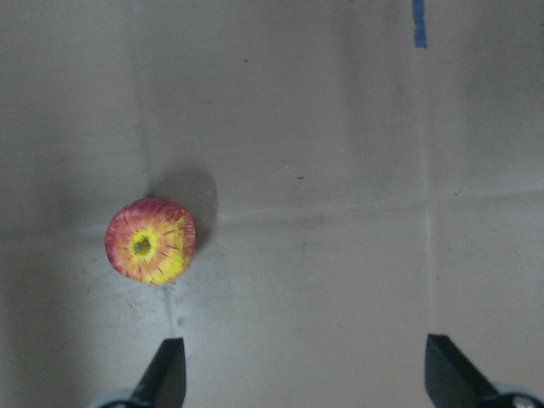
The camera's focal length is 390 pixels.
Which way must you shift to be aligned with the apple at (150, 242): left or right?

Left

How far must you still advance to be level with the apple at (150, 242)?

0.148 m

